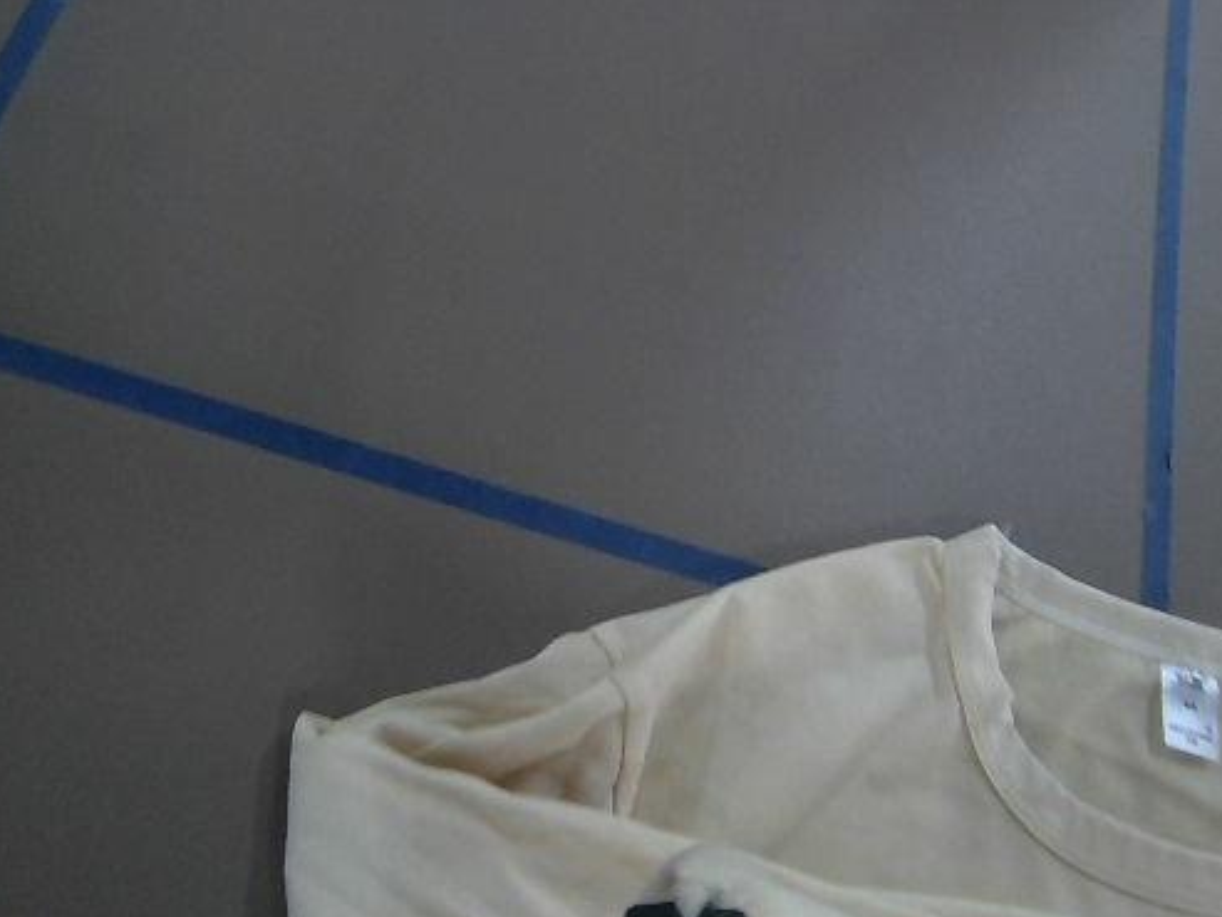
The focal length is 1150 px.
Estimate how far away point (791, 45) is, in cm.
40.1
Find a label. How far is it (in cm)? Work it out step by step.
Position in the image: (1191, 695)
Endpoints: (1191, 670), (1191, 754)
Apparent size = 754 - 670 = 84 px
Physical size ≈ 2.4 cm
Distance from the camera = focal length * physical size / apparent size = 1150 * 2.4 / 84 = 32.9 cm
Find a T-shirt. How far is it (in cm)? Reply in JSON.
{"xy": [910, 739], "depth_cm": 30.5}
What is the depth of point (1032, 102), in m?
0.411
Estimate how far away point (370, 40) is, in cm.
37.0
